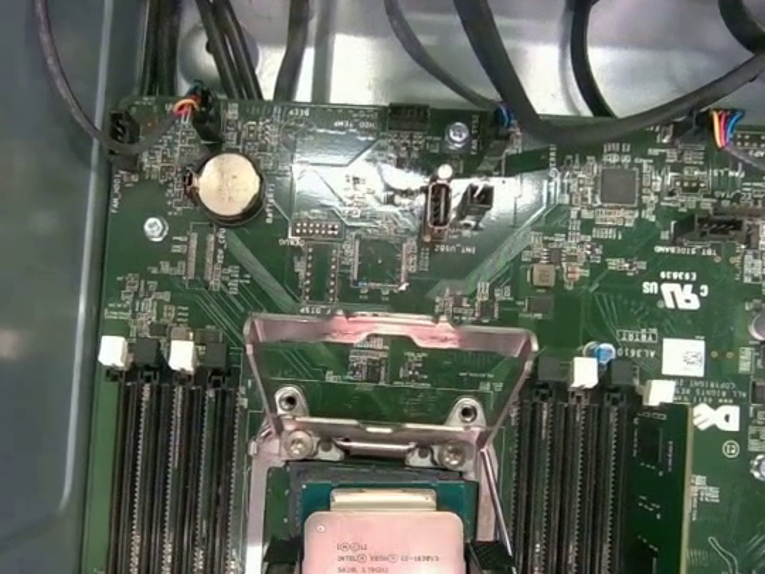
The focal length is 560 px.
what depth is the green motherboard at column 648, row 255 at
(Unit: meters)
0.177 m
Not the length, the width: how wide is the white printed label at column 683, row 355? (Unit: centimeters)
1.4 cm
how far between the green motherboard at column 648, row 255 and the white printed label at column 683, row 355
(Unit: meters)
0.033 m
